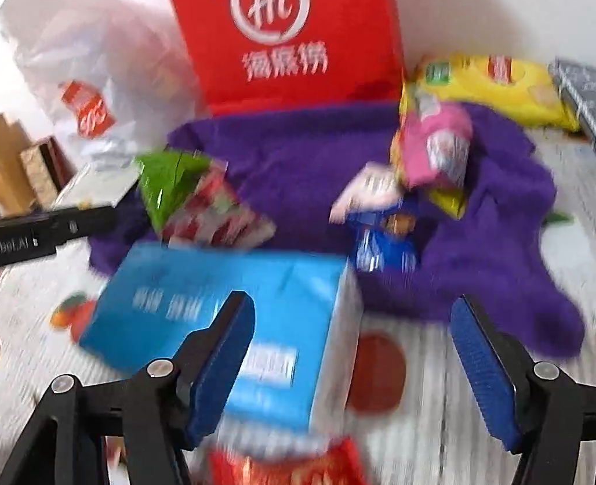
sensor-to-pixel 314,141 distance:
36cm.
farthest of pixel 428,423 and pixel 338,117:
Pixel 338,117.
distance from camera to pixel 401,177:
25cm.
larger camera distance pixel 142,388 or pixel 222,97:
Pixel 222,97.
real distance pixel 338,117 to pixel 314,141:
4cm.
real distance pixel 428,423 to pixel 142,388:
15cm.
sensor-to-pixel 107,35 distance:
32cm.
